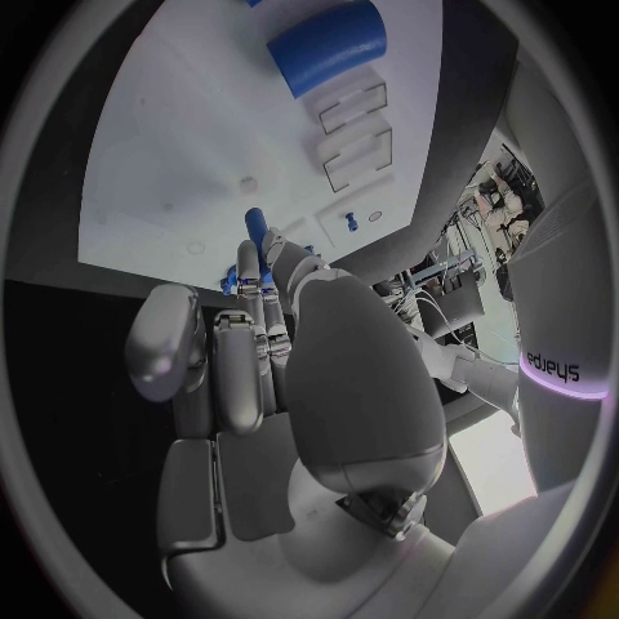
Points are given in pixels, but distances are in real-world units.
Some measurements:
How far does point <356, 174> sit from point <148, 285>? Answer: ~0.32 m
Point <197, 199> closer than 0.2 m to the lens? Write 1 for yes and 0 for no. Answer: 1
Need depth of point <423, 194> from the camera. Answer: ~0.23 m
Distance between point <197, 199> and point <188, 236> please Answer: ~0.05 m
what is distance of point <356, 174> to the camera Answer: ~0.15 m
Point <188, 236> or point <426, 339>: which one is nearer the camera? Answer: point <188, 236>
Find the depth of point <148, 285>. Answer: ~0.21 m
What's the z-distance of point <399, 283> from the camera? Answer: ~1.58 m
